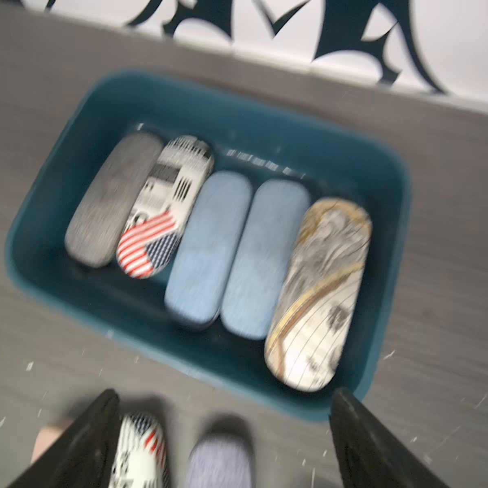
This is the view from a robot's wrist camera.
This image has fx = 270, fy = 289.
For the fingers to line up with the dark teal storage box @ (23, 236), the hand should shift 20.3 cm left.
The remaining forward travel before the fingers are even with the dark teal storage box @ (23, 236) is 17.7 cm.
